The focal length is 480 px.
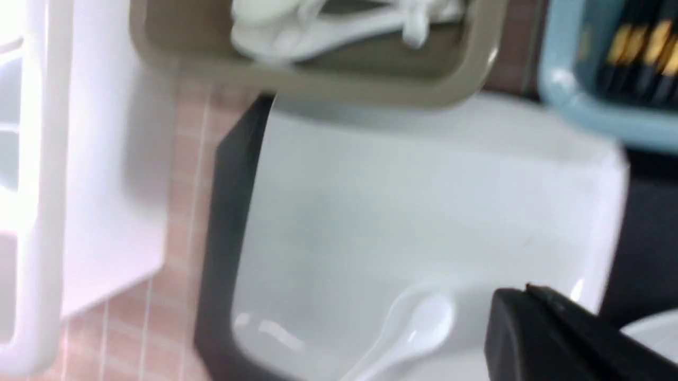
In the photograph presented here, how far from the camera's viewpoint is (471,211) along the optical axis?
1.026ft

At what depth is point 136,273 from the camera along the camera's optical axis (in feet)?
1.297

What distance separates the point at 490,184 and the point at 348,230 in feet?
0.344

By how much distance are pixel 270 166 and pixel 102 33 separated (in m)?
0.142

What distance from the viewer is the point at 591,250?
0.287 metres

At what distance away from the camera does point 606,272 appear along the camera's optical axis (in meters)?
0.286

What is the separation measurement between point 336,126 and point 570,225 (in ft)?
0.546

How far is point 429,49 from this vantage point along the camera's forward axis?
0.309 meters

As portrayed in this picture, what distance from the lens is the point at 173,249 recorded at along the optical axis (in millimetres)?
407

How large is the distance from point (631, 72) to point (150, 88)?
12.79 inches

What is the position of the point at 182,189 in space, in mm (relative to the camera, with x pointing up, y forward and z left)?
(8, 398, 137)

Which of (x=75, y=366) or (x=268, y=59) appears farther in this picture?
(x=75, y=366)

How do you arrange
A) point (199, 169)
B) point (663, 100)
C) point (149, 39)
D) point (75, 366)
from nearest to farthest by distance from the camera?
point (663, 100), point (149, 39), point (199, 169), point (75, 366)

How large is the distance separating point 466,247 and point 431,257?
0.082 ft

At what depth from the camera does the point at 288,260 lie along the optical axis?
369 mm

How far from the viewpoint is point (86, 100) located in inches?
12.44

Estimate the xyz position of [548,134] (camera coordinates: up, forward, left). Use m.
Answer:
(0.039, 0.290, -0.120)

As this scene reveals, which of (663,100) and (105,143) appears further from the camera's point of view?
(105,143)

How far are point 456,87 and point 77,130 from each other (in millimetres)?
242

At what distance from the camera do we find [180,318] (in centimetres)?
41.3

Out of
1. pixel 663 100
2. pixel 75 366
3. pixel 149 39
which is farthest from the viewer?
pixel 75 366

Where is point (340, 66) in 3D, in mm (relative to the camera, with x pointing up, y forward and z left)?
(92, 334, 5)
